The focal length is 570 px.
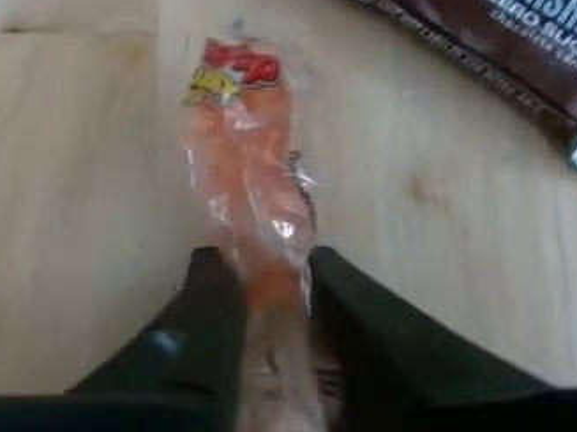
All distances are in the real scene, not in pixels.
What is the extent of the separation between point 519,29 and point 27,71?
0.101 meters

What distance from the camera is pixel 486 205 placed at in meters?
0.120

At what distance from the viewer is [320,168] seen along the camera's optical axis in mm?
117

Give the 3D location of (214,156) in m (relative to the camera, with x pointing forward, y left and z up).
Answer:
(0.104, 0.014, 0.011)

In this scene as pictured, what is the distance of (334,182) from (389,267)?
20 millimetres

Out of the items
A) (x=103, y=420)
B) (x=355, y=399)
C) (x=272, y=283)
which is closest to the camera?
(x=103, y=420)

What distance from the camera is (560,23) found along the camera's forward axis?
119 mm

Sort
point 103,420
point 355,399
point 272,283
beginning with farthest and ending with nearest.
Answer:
point 272,283 > point 355,399 > point 103,420

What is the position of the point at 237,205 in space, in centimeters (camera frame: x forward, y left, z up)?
(10.3, 0.9, 0.2)

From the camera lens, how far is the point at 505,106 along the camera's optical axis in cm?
12.3

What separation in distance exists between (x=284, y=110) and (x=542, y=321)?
0.213 ft

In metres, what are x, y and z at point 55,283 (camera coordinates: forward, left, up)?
(0.109, 0.045, -0.013)

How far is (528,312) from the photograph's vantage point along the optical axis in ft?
0.388

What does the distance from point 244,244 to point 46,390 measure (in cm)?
4.7

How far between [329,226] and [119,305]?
0.144 feet

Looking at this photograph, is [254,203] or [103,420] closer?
[103,420]

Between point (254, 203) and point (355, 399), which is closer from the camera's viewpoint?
point (355, 399)

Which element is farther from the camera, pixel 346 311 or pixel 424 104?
pixel 424 104

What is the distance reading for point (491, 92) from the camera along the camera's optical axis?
12.3 cm

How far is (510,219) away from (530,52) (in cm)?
3.4

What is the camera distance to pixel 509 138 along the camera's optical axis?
12.2cm

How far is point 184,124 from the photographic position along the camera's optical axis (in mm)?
111

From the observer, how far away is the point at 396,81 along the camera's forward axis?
0.121 metres
